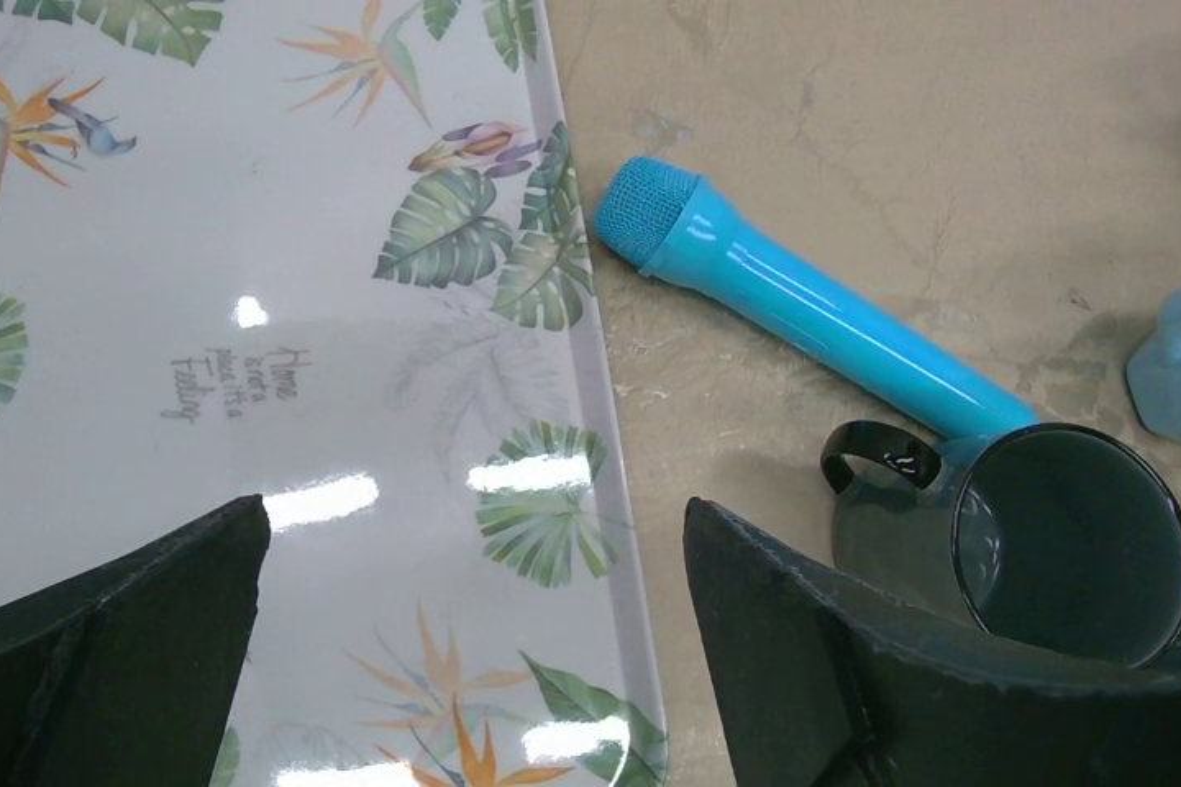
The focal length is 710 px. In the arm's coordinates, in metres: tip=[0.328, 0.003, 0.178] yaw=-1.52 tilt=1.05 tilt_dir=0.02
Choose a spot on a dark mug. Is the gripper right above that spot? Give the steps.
Dark mug: at (1016, 528)
Spot straight below the gripper: (468, 533)
Gap right in the picture ~ 0.242 m
Gap up in the picture ~ 0.002 m
Picture right, in the arm's axes = (cos(yaw), sin(yaw)) = (cos(-1.52), sin(-1.52)) = (0.051, -0.999)
Picture up, in the arm's axes = (-sin(yaw), cos(yaw)) = (0.999, 0.051)
Move = gap right * picture right + gap up * picture up = 0.242 * (0.051, -0.999) + 0.002 * (0.999, 0.051) = (0.014, -0.242) m
New position = tip + move = (0.328, 0.003) + (0.014, -0.242) = (0.342, -0.239) m
Distance to move = sqrt(0.014**2 + (-0.242)**2) = 0.242 m
Lined up (within 0.02 m)? 0.242 >= 0.02, so no
